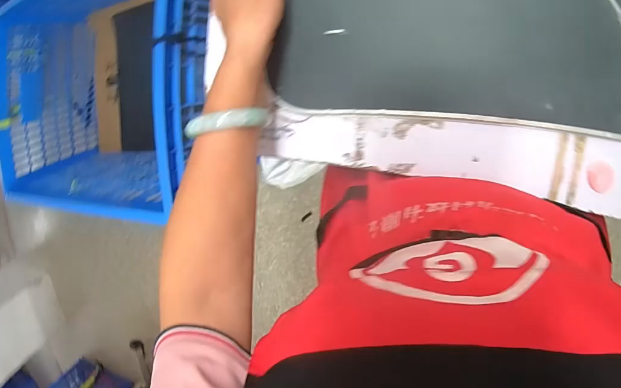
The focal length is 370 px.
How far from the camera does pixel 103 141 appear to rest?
1.258 metres

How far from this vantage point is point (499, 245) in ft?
0.724

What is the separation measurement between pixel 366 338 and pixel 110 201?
0.840m

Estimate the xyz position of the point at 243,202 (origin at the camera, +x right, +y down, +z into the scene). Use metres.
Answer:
(-0.055, 0.006, 0.304)

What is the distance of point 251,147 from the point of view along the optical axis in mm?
314

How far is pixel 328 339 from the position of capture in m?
0.190

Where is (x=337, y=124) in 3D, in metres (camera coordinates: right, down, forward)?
(0.027, -0.072, 0.383)

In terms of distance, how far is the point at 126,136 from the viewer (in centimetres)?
122.6

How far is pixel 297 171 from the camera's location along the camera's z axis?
0.949m

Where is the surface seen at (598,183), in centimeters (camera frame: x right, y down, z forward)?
(30.1, -2.1, 30.6)

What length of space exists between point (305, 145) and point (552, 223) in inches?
10.22

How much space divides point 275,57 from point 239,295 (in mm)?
240

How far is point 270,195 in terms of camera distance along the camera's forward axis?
48.78 inches

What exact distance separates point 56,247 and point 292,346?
2002 millimetres

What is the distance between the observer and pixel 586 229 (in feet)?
0.961

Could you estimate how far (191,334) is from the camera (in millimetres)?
239
